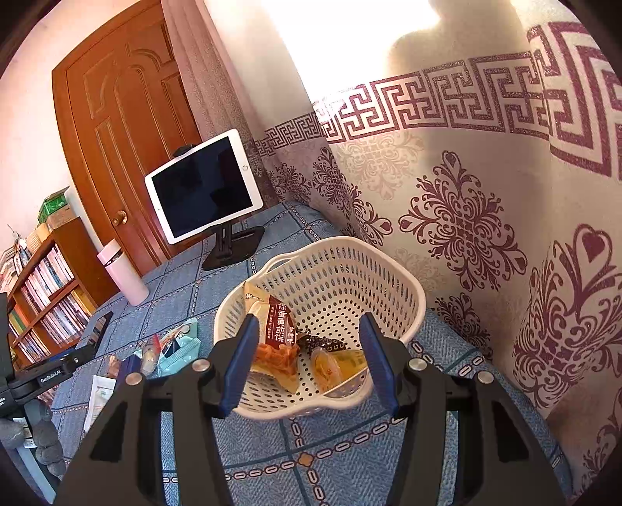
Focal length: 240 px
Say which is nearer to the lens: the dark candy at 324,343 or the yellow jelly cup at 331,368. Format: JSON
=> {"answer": "yellow jelly cup"}
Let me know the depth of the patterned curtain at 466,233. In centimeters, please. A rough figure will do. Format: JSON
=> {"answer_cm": 19}
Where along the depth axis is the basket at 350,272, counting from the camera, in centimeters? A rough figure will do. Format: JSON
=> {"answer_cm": 26}
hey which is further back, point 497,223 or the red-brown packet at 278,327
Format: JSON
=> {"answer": "red-brown packet at 278,327"}
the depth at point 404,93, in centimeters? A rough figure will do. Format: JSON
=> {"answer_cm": 16}
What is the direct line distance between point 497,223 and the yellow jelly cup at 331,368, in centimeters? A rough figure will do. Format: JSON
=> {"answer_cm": 17}
